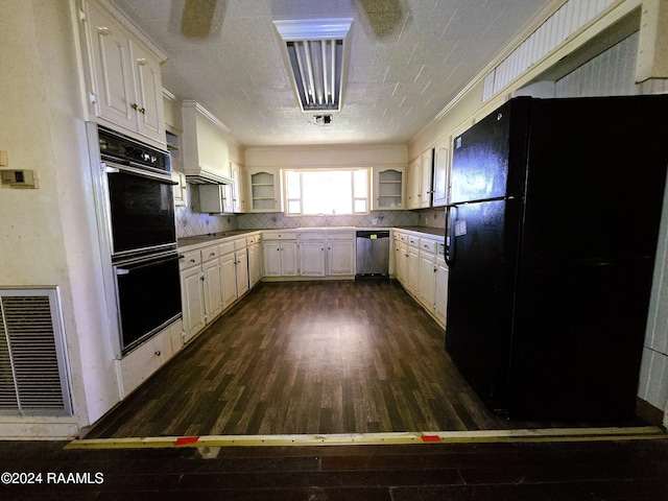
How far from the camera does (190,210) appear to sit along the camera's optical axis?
3.56m

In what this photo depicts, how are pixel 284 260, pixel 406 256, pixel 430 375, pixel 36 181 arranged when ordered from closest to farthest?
pixel 36 181 < pixel 430 375 < pixel 406 256 < pixel 284 260

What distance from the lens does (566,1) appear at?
1.57m

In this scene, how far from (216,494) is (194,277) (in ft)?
5.99

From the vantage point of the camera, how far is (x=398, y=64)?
2.31m

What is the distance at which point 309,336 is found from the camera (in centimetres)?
260

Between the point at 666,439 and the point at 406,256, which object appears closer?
the point at 666,439

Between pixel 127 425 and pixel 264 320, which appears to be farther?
pixel 264 320

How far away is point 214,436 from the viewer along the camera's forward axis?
140 centimetres

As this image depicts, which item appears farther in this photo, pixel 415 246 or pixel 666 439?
pixel 415 246

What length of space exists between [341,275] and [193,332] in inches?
113

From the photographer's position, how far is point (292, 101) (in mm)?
3043

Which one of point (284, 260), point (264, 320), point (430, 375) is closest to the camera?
point (430, 375)

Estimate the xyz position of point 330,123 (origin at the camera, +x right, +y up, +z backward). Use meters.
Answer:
(-0.05, 1.85, -3.83)

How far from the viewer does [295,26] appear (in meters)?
1.83

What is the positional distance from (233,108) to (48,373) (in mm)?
2975

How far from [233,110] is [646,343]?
414 cm

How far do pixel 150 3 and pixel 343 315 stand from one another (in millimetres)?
3034

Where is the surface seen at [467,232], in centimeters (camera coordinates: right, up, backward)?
(89, 12, -176)

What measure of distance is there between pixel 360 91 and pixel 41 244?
286 cm

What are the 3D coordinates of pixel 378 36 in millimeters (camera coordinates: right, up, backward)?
(327, 1582, -1939)

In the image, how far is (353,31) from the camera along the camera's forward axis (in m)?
1.90

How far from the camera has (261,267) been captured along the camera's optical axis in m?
4.86
